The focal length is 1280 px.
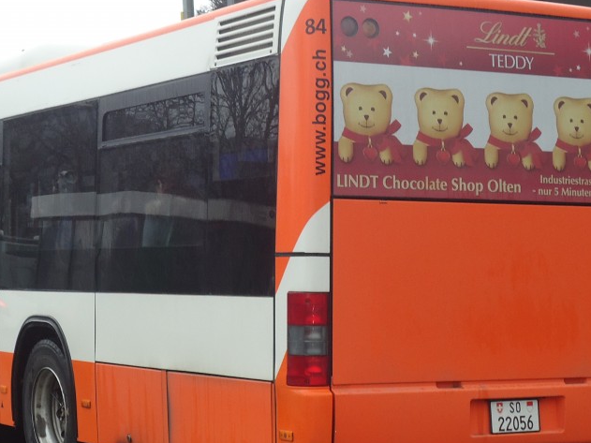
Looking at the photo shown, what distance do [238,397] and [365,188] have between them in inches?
50.2

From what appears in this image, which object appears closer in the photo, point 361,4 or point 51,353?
point 361,4

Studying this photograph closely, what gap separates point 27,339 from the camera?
901cm

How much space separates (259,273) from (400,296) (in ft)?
2.40

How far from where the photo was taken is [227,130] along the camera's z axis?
685 centimetres

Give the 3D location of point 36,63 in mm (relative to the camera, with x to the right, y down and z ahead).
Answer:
(-1960, -1202, 9599)

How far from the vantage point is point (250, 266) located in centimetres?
659

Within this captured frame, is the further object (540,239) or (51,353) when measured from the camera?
(51,353)

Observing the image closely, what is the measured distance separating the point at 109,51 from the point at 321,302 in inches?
106

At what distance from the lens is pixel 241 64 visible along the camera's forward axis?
680 cm

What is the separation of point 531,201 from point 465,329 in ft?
2.62

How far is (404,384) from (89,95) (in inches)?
121

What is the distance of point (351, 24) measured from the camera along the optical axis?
6547 millimetres

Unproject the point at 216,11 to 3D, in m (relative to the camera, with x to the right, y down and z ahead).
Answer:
(-0.44, -1.17, 7.08)

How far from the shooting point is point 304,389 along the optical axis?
20.7 feet

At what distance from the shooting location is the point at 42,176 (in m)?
8.80

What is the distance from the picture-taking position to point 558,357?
694cm

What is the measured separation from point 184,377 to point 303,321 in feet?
3.57

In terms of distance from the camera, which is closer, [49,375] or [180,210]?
[180,210]

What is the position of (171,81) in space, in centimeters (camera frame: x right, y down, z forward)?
(-72, -82, 739)

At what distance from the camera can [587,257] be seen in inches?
280
